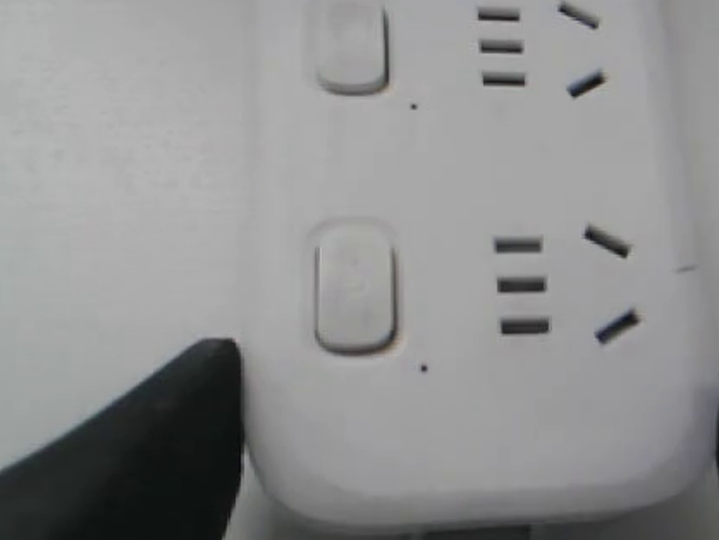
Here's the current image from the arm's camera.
Q: left or right for the switches
A: Left.
Q: From the fingertips, how far forward (along the gripper axis) is the switches? A rough figure will do.
A: 11 mm.
